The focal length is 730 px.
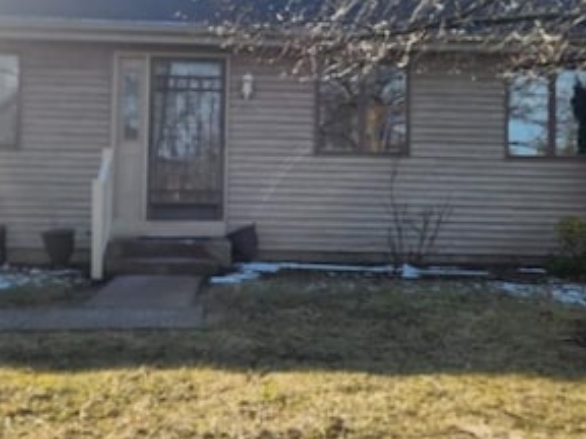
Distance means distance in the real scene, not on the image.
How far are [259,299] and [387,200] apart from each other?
3019 millimetres

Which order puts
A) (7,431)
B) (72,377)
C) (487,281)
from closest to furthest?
(7,431), (72,377), (487,281)

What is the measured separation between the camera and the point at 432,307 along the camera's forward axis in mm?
6997

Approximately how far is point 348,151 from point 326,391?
556cm

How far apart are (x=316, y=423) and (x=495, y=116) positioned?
22.2 feet

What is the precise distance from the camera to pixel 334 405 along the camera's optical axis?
411cm

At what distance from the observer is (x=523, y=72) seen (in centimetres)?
625

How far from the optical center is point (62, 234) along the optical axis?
8894 mm

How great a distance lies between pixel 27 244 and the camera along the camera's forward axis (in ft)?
30.1

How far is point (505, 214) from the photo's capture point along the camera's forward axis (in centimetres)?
967

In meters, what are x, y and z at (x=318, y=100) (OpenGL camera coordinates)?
(0.33, 1.57, -9.47)

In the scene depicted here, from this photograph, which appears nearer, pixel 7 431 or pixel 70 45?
pixel 7 431

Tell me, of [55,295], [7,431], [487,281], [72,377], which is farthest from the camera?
[487,281]

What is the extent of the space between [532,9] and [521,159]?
397cm

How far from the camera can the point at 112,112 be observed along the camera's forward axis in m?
9.22

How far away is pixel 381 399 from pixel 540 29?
2.95m

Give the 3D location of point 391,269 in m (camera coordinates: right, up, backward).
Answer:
(1.24, -0.61, -9.35)

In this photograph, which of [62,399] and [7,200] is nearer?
[62,399]

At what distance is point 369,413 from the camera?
157 inches

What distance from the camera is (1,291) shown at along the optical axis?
739 cm

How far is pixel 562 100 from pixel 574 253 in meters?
2.03

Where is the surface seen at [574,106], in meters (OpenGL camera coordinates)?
(3.73, 1.51, -9.70)
